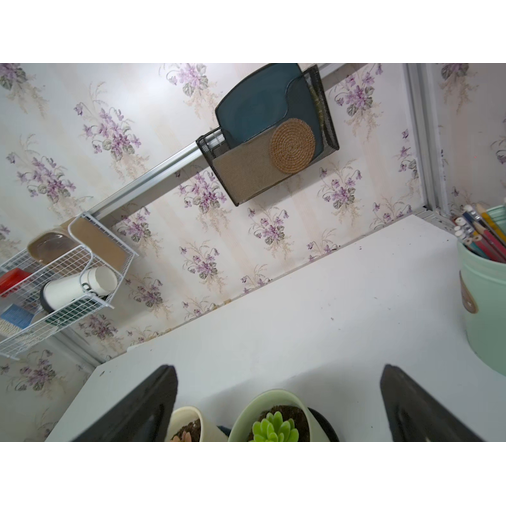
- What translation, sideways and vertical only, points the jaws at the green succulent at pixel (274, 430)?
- Left: 0.1 cm / down: 17.3 cm
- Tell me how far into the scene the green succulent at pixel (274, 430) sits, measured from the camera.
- 23.1 cm
